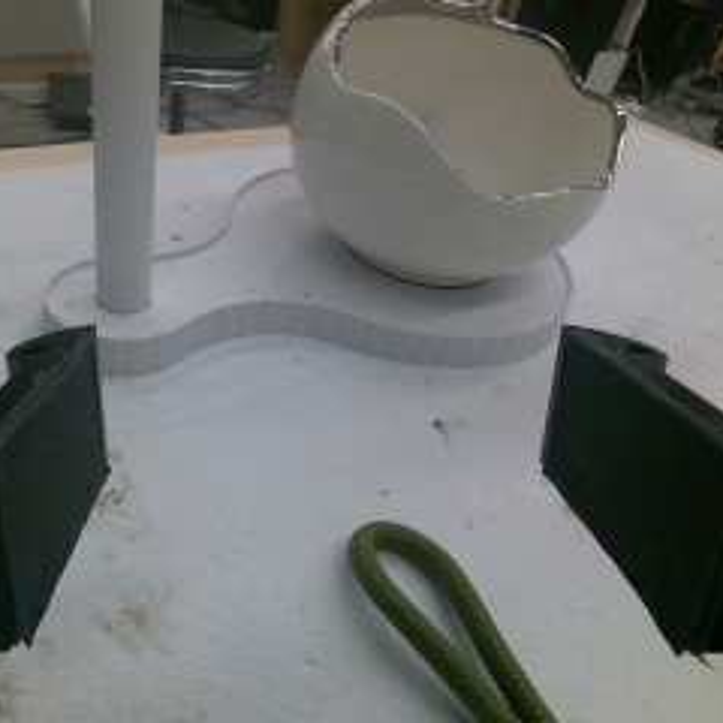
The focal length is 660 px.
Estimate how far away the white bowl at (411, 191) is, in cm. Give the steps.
True size ≈ 12.6 cm
Edges: (301, 77), (592, 215)
Apparent size = sqrt((592 - 301)^2 + (215 - 77)^2) = 322 px
Depth = focal length * true size / apparent size = 660 * 12.6 / 322 = 25.8 cm
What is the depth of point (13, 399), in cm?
7.9
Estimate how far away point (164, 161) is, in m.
0.387
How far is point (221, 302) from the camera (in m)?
0.256
